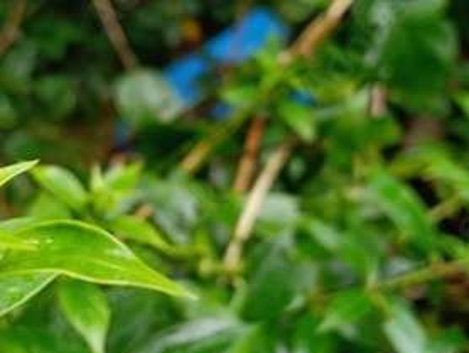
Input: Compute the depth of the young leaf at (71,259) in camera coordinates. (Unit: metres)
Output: 0.405 m.
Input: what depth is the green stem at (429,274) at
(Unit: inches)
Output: 24.5 in.
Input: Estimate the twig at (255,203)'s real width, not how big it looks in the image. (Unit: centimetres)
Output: 0.8 cm.
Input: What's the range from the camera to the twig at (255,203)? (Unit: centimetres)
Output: 70.0 cm.
